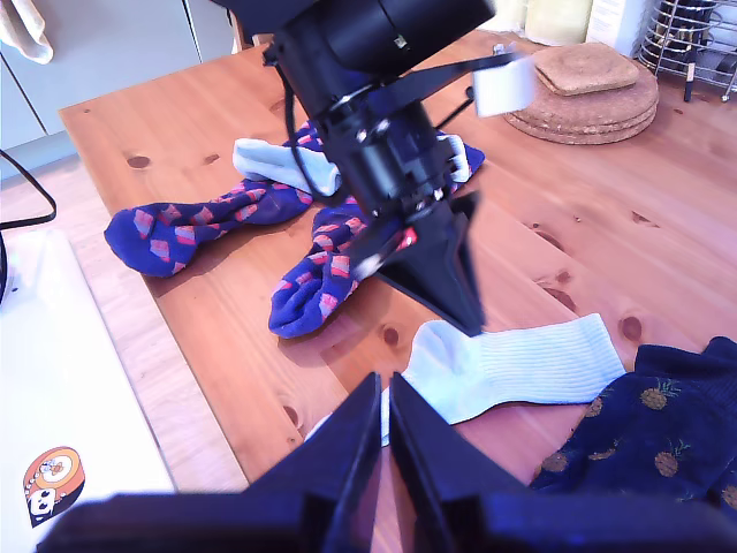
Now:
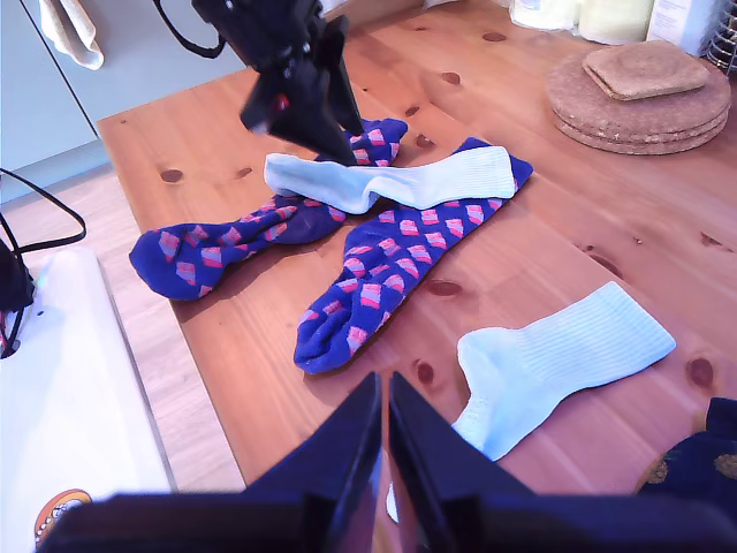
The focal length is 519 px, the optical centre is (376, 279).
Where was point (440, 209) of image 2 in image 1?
hidden
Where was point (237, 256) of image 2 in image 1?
[210, 235]
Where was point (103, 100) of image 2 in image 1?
[52, 94]
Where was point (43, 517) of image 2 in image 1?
[31, 472]
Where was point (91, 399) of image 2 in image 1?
[72, 366]
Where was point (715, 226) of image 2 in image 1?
[644, 206]
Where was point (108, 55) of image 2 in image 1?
[58, 50]
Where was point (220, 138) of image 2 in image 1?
[186, 127]
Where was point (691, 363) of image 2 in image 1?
[623, 321]
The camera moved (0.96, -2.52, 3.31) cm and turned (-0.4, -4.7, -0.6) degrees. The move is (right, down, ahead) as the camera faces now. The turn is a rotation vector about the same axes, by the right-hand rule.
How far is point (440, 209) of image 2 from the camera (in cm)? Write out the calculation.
Same point in image 1: hidden, so can't triangulate
Depth by eye ≈ 48.2 cm
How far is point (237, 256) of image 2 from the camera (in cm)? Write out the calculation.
Same point in image 1: (210, 235)
Lens distortion: small
With the camera's turn undone = (210, 235) rotated by (0.4, 4.7, 0.6) degrees = (256, 231)
Disparity in y = 231 - 256 = -25 px
Pixels from centre = 231 - 279 = -48 px
Depth = (focal length * move down - pixels from centre * move ahead) / disparity = (519 * (-2.52) - (-48) * 3.31) / (-25) = (-1307.88 - (-158.88)) / (-25) = -1149 / (-25) = 46.0 cm
